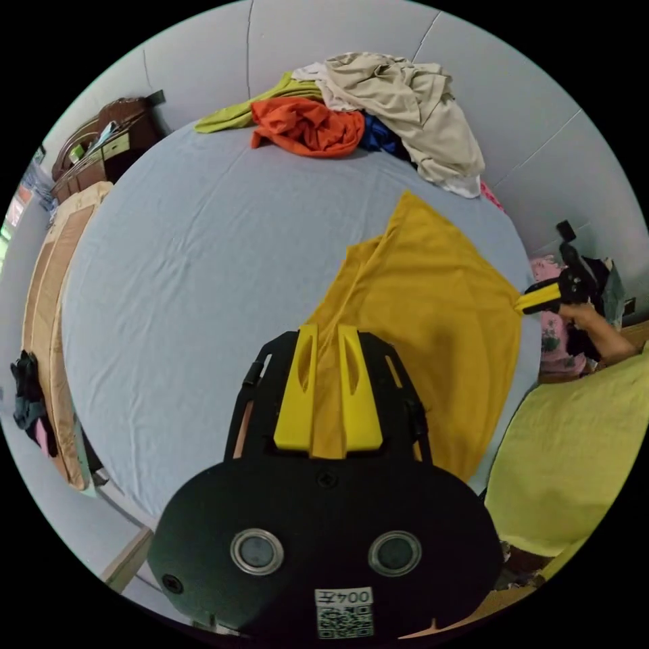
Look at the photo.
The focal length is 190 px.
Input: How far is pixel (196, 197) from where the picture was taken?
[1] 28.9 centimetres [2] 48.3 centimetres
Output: 1
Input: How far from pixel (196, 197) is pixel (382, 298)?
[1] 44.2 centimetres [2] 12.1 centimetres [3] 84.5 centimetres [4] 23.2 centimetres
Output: 1
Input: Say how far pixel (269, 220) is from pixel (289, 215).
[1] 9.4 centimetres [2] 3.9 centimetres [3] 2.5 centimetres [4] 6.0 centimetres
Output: 2
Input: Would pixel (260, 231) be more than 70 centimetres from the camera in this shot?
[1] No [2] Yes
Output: 1
